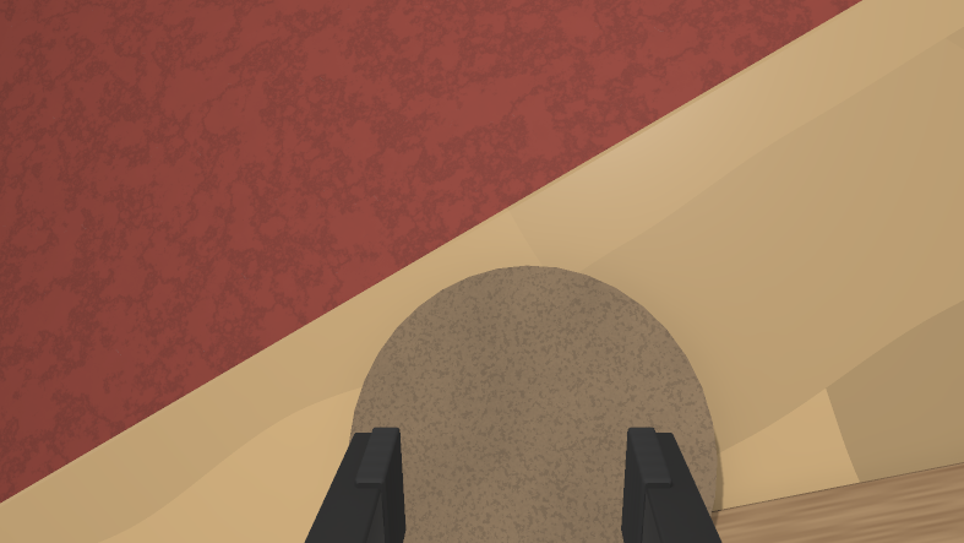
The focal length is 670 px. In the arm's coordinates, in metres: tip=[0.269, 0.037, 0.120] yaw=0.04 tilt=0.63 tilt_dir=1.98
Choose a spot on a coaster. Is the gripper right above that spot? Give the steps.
Coaster: at (529, 407)
Spot straight below the gripper: (555, 467)
Gap right in the picture ≈ -0.006 m
Gap up in the picture ≈ 0.014 m
Picture right, in the arm's axes = (cos(yaw), sin(yaw)) = (cos(0.04), sin(0.04)) = (0.999, 0.040)
Picture up, in the arm's axes = (-sin(yaw), cos(yaw)) = (-0.040, 0.999)
Move = gap right × picture right + gap up × picture up = -0.006 × (0.999, 0.040) + 0.014 × (-0.040, 0.999) = (-0.007, 0.014) m
New position = tip + move = (0.269, 0.037) + (-0.007, 0.014) = (0.262, 0.051) m
Length of the move = √((-0.007)² + 0.014²) = 0.016 m
Lined up (within 0.02 m)? 0.016 < 0.02, so yes
